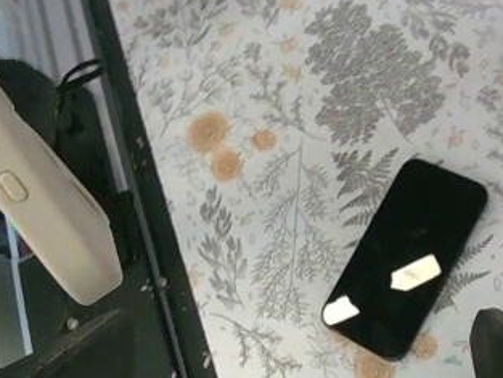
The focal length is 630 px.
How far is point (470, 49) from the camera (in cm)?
51.1
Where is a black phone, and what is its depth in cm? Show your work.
Location: (408, 248)
Edge pixels: (358, 343), (451, 172)
Size in pixels = √((451 − 358)² + (343 − 172)²) = 195 px
Actual size ≈ 14.5 cm
Distance from the camera = focal length × actual size ÷ size in pixels = 630 × 14.5 ÷ 195 = 46.8 cm
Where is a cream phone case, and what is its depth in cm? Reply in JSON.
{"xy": [55, 214], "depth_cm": 14.1}
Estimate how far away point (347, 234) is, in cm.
49.2
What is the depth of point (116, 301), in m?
0.531
